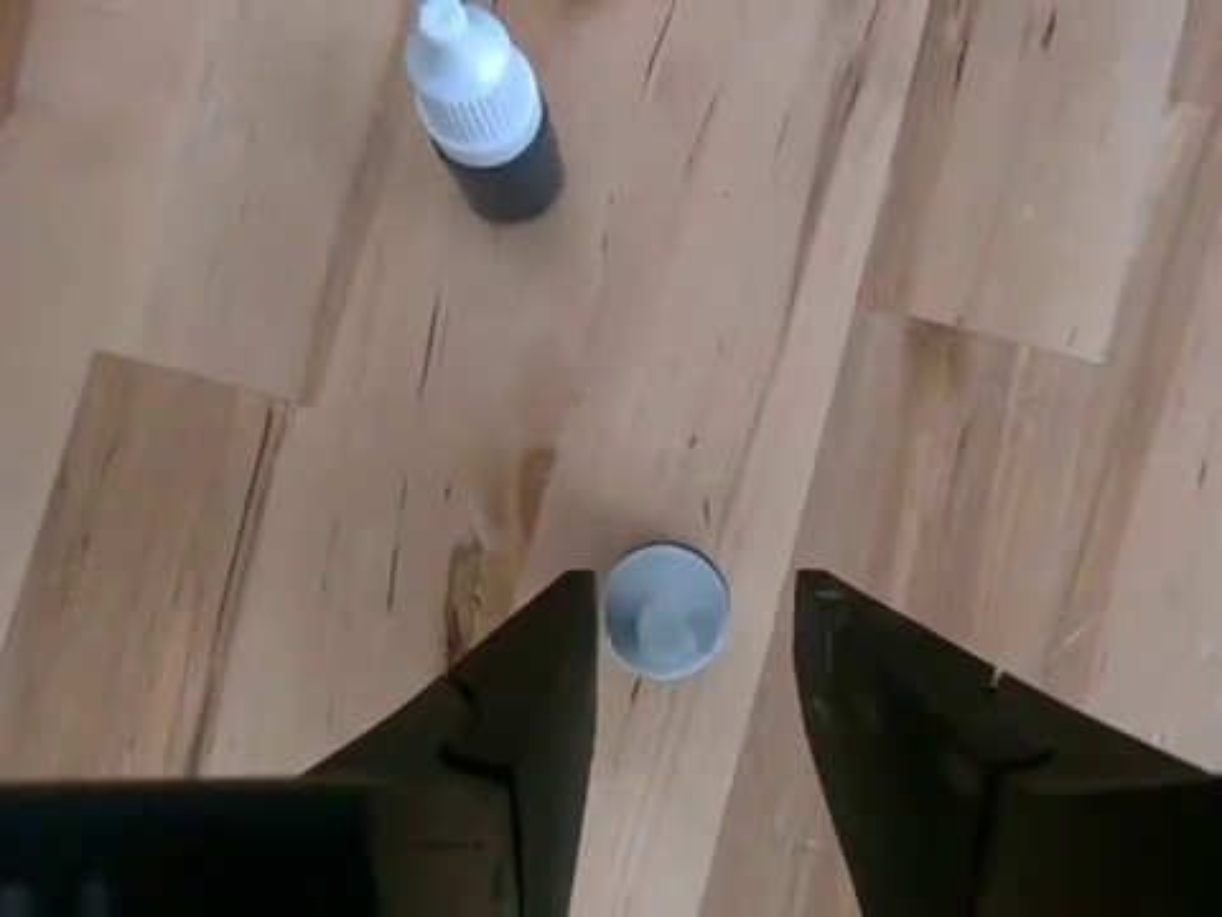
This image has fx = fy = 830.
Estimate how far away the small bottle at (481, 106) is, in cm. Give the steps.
Real size ≈ 1.7 cm
Edge pixels: (427, 128), (536, 86)
Size in the image = √((536 - 427)² + (128 - 86)²) = 117 px
Distance from the camera = focal length × real size / size in the image = 830 × 1.7 / 117 = 12.1 cm
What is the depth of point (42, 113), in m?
0.156
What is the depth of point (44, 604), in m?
0.149
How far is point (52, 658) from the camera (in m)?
0.148
